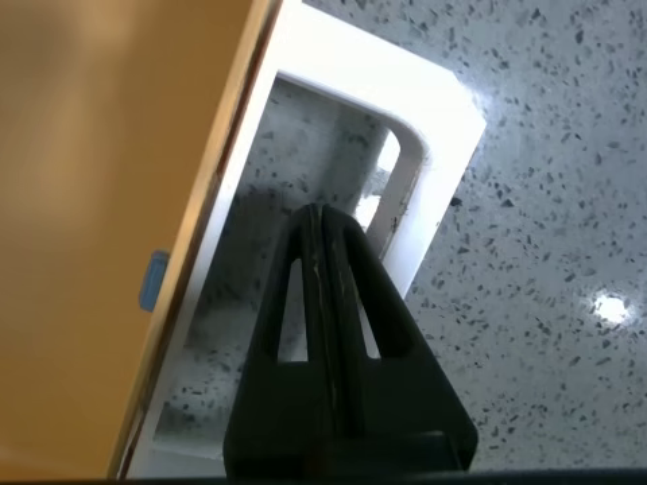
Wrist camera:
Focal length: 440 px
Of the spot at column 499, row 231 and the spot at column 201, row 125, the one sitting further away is the spot at column 499, row 231.
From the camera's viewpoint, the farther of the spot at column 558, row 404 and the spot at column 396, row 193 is the spot at column 558, row 404.
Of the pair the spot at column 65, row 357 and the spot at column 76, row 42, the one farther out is the spot at column 65, row 357.
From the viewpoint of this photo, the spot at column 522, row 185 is 15.5 centimeters away.
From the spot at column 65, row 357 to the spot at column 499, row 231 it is 15.8 centimeters.
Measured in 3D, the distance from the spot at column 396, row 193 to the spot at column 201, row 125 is 6.0 centimeters.
